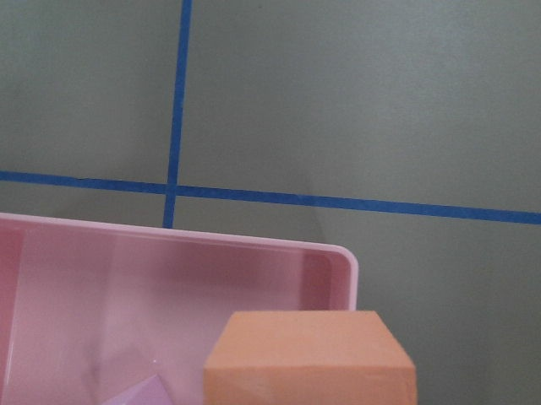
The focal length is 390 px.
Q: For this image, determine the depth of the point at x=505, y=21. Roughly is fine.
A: 14 inches
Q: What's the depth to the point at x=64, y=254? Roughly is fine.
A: 15 inches
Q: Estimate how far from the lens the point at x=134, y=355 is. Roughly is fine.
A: 14 inches
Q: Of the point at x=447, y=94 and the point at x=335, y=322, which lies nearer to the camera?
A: the point at x=335, y=322
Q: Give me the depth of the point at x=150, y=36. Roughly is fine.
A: 15 inches
